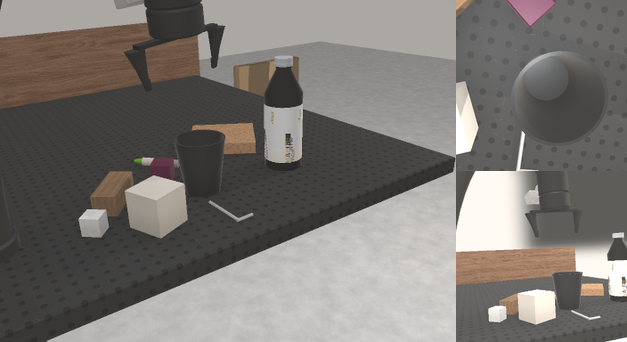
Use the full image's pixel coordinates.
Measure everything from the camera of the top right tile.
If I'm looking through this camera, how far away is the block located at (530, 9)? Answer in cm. 23.5 cm
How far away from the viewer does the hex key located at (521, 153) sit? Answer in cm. 29.9 cm
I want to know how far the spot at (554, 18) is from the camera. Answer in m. 0.271 m
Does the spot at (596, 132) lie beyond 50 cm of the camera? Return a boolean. false
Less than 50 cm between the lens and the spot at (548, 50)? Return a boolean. true
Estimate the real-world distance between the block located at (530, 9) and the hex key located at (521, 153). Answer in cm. 16.4 cm
